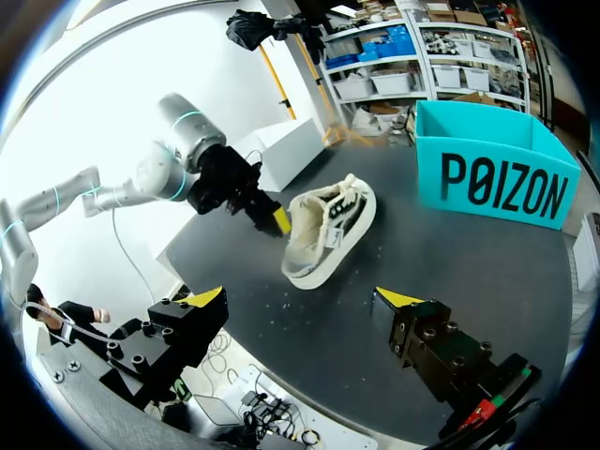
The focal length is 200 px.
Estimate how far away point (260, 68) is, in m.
1.576
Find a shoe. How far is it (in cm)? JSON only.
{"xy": [323, 244], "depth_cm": 31.3}
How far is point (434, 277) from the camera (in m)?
0.247
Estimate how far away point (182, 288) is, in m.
1.563
